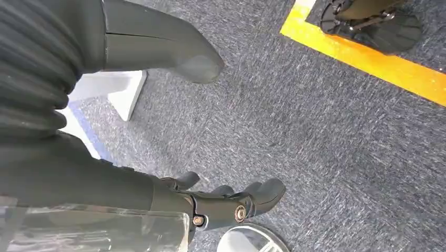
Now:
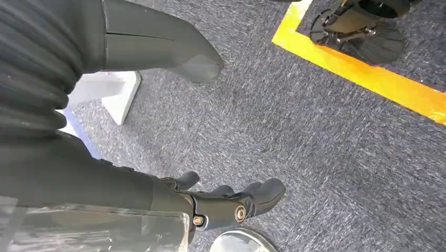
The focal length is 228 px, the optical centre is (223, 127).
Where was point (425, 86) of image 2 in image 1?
[444, 75]
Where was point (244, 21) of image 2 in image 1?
[251, 13]
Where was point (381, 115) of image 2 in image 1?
[396, 106]
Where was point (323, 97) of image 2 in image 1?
[334, 88]
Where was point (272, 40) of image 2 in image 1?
[281, 31]
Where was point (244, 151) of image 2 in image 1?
[253, 146]
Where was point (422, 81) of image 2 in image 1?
[440, 69]
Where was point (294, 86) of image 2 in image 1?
[303, 78]
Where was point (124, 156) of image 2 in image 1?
[131, 152]
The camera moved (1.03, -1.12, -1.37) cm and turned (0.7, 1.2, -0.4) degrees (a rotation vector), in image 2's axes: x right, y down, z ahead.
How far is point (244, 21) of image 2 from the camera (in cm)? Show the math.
Match in image 1: (251, 13)
Lens distortion: small
Corrected for the turn = (251, 13) rotated by (-0.7, -1.2, 0.4) degrees = (247, 17)
Parallax in y = 17 − 21 = -4 px, too small to triangulate
Depth by eye ≈ 83.7 cm
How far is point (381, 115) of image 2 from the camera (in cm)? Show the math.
Match in image 1: (396, 106)
Lens distortion: small
Corrected for the turn = (396, 106) rotated by (-0.7, -1.2, 0.4) degrees = (389, 110)
Parallax in x = 389 − 381 = 8 px, too small to triangulate
Depth by eye ≈ 59.9 cm
